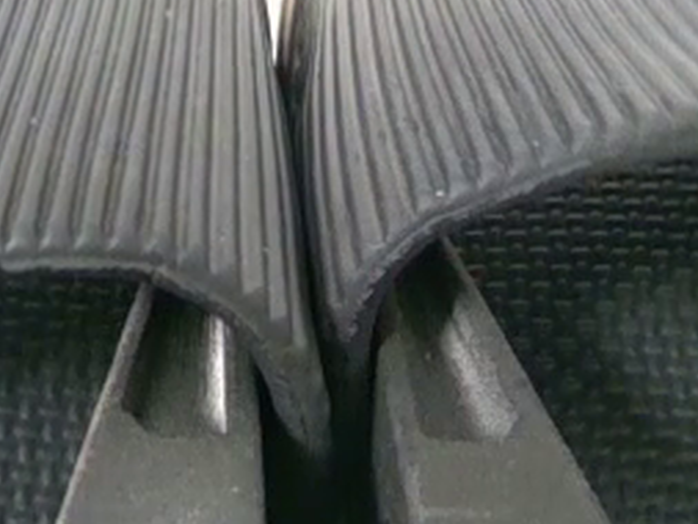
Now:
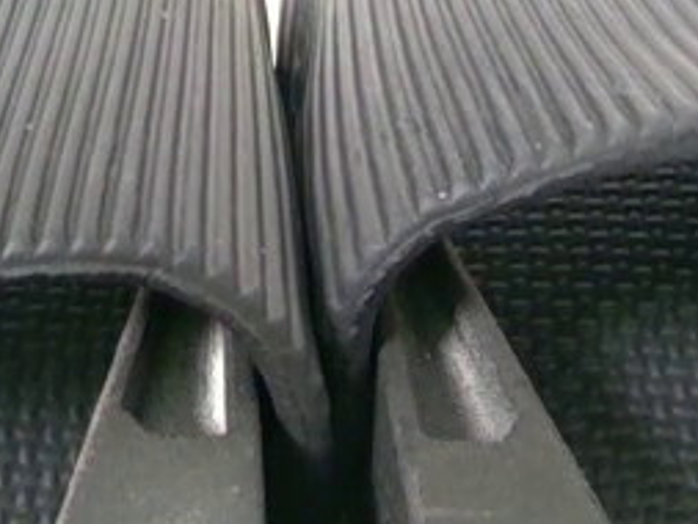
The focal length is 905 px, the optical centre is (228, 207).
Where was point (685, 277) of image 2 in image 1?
moved
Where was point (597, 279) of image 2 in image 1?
moved
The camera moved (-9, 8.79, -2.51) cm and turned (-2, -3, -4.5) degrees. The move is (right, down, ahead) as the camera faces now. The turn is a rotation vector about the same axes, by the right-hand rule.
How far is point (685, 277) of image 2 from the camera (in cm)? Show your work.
In image 1: it moved, so can't triangulate
Depth by eye ~ 11.4 cm
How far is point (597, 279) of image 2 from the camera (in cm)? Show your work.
In image 1: it moved, so can't triangulate
Depth by eye ~ 10.8 cm
